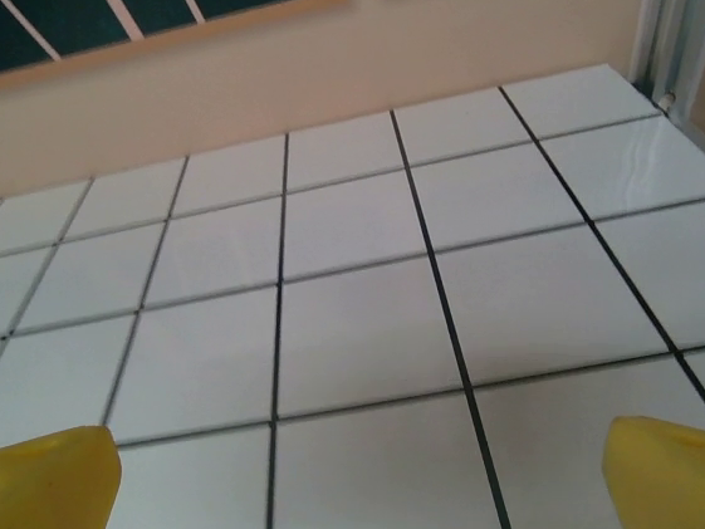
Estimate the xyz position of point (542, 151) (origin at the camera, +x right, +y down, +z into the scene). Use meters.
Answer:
(0.142, -0.085, 0.372)

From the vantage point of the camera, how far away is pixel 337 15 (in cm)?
40.4

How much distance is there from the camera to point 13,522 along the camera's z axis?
0.066 m

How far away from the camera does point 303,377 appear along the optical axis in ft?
0.890

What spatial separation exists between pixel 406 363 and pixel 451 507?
76 millimetres

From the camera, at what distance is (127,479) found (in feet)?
0.816

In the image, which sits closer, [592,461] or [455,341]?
[592,461]

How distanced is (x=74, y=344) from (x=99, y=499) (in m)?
0.275

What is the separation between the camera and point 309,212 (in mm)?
374

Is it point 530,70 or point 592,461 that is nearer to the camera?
point 592,461

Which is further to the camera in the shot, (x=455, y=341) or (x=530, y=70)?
(x=530, y=70)

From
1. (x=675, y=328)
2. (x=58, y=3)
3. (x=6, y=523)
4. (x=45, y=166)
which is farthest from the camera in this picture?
(x=45, y=166)

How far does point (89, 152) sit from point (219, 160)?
0.129 metres

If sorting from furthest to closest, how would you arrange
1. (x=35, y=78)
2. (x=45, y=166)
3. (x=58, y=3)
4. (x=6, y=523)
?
1. (x=45, y=166)
2. (x=35, y=78)
3. (x=58, y=3)
4. (x=6, y=523)

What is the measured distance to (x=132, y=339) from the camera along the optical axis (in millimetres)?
318

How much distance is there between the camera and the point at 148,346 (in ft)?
1.021

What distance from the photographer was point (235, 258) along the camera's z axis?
354 millimetres

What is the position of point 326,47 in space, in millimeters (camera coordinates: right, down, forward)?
(-23, -185, 421)

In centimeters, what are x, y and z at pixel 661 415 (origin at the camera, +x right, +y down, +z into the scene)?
(13.7, 6.7, 22.0)

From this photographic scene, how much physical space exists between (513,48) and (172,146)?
324mm

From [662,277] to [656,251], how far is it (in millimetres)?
20

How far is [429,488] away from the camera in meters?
0.217

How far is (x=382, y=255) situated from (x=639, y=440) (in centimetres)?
24.8
